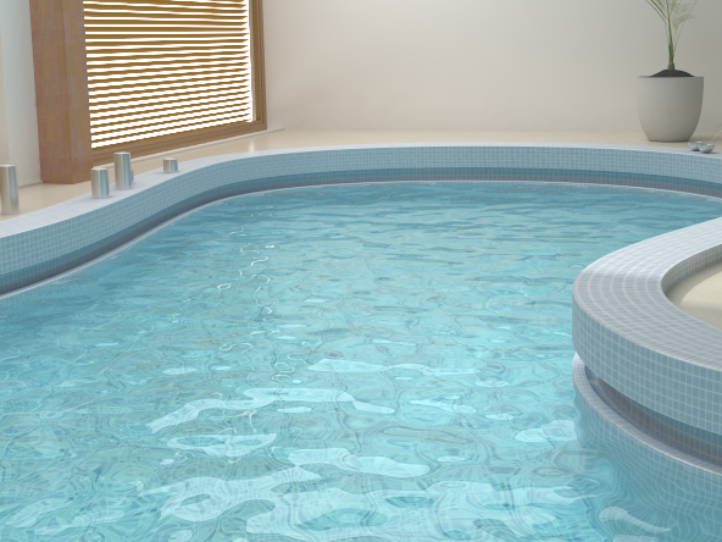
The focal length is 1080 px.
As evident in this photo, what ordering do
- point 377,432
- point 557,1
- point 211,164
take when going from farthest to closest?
1. point 557,1
2. point 211,164
3. point 377,432

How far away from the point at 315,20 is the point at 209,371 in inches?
353

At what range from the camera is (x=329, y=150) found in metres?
9.99

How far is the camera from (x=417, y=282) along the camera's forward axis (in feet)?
19.8

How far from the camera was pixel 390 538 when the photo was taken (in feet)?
9.86

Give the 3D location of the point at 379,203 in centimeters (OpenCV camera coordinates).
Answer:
(16, -56, 893)

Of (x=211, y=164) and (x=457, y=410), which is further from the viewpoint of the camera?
(x=211, y=164)

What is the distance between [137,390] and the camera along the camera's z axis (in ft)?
14.1

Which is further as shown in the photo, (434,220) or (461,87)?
(461,87)

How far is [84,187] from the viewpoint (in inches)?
329

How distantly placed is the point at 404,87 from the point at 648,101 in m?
3.10

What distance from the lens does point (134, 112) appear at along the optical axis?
10783mm

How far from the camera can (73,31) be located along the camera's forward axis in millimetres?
8414

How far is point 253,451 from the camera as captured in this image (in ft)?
12.0

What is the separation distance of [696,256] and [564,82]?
7.37 m

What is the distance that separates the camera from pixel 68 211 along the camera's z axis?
6.64 meters

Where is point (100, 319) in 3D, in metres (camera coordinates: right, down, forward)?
(-1.29, 0.24, 5.41)

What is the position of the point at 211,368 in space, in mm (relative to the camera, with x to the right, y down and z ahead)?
(-625, 403, 4569)

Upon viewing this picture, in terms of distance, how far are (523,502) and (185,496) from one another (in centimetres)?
101

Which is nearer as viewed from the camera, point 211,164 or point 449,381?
point 449,381

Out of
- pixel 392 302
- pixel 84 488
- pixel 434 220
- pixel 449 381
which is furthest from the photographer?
pixel 434 220

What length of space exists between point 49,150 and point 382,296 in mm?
3974

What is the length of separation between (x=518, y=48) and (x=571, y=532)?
31.9 ft
